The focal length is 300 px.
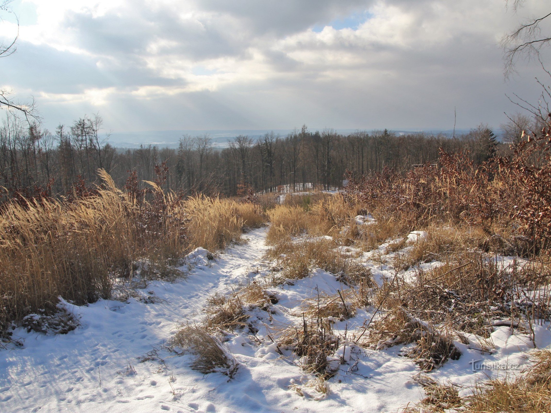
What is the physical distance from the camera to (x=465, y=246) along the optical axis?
404 centimetres

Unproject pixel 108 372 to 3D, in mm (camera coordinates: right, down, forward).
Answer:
(-1285, 1271, 2256)

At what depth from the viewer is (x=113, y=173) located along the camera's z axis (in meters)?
50.3

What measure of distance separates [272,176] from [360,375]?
47.5 metres

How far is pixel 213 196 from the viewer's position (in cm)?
1107

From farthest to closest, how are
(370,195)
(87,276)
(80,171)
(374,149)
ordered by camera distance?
(374,149)
(80,171)
(370,195)
(87,276)

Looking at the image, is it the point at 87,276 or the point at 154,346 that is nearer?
the point at 154,346

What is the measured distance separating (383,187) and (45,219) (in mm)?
7702

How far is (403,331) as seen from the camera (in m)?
2.57

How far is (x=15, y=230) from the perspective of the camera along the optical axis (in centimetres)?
350

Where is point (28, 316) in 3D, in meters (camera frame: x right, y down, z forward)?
(-2.29, 1.02, 2.70)

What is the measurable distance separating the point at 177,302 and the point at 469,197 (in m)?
5.09

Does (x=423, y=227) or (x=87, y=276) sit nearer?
(x=87, y=276)

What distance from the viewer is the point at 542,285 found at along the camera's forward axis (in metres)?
2.97

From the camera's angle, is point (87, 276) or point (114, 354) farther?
point (87, 276)

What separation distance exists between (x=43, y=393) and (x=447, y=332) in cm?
295

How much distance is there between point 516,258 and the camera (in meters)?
3.37

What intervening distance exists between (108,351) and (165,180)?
4334 mm

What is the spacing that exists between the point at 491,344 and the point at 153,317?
3157mm

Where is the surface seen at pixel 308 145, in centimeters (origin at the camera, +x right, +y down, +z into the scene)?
(582, -1077, 5300)

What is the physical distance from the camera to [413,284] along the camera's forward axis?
343 cm

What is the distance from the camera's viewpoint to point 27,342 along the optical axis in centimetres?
252

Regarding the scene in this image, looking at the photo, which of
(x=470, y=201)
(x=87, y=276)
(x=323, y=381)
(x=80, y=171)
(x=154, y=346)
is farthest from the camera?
(x=80, y=171)
